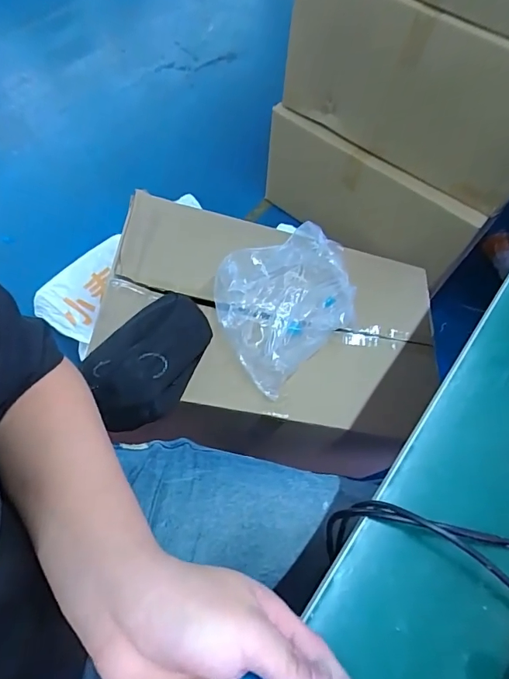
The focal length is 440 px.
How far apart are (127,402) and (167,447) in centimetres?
11.8

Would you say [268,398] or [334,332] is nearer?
[268,398]

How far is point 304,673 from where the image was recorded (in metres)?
0.249

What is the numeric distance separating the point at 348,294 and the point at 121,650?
0.708 m

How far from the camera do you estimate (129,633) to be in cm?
23.5

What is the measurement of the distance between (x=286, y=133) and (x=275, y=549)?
4.562ft

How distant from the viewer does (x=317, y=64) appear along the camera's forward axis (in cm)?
151.8

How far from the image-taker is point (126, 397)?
0.642 metres

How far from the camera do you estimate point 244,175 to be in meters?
1.656

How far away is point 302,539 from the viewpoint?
0.448 m

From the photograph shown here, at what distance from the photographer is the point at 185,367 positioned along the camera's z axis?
0.720 metres

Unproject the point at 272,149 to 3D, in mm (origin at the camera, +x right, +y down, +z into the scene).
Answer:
(66, -688, 1594)

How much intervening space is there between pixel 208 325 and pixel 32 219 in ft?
3.725

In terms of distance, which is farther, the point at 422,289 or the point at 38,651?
the point at 422,289

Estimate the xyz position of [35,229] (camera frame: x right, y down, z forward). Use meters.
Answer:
(-0.785, -0.393, 1.574)

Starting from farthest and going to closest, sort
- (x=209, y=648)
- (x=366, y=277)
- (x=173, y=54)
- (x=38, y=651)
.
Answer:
(x=173, y=54) → (x=366, y=277) → (x=38, y=651) → (x=209, y=648)

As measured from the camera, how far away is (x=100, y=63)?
1.832 metres

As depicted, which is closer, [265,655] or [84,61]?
[265,655]

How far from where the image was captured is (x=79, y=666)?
1.183ft

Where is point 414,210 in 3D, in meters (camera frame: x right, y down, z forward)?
(0.515, -0.413, 1.413)

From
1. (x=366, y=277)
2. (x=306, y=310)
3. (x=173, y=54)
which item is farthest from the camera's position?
(x=173, y=54)

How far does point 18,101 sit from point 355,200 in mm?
1318

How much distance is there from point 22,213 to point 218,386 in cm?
125.0
